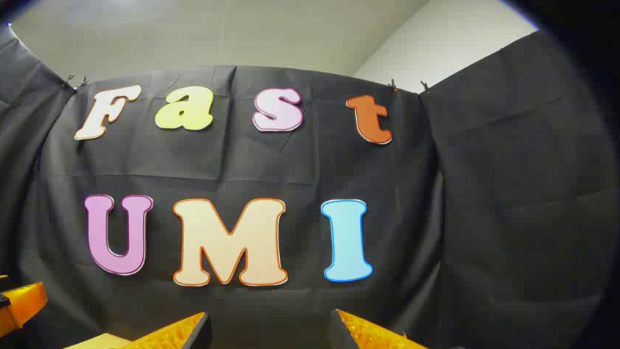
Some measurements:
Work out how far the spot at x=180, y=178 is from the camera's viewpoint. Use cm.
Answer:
67.4 cm
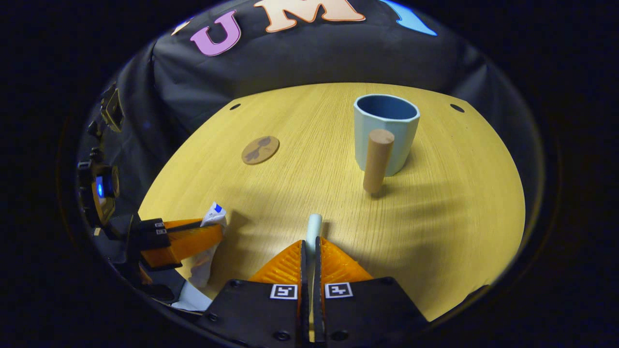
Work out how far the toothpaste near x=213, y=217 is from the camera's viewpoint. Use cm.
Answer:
15.9 cm
